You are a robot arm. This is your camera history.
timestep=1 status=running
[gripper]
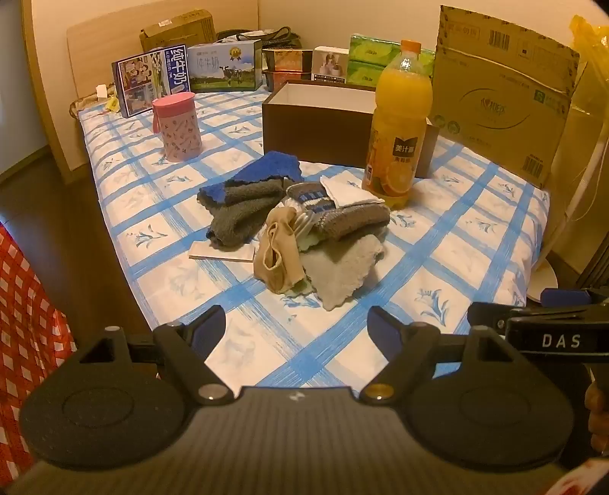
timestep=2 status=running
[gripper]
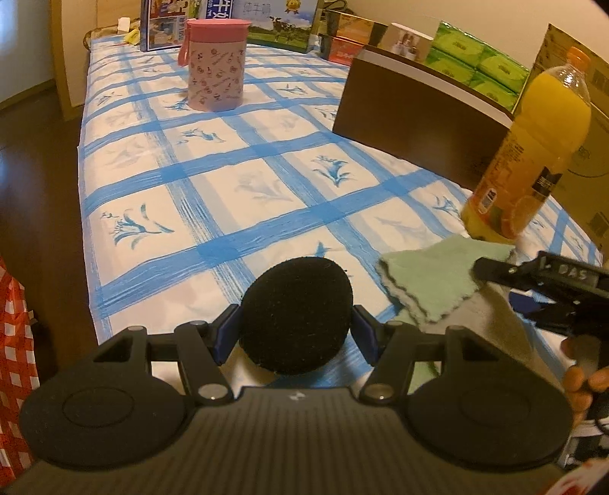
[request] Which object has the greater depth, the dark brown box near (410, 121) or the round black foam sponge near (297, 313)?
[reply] the dark brown box
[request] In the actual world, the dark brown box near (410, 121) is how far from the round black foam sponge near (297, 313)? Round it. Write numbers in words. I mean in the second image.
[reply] thirty-two centimetres
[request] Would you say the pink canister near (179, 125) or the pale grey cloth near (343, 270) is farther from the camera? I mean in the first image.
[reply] the pink canister
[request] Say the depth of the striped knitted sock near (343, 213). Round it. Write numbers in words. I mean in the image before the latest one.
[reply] thirty-four centimetres
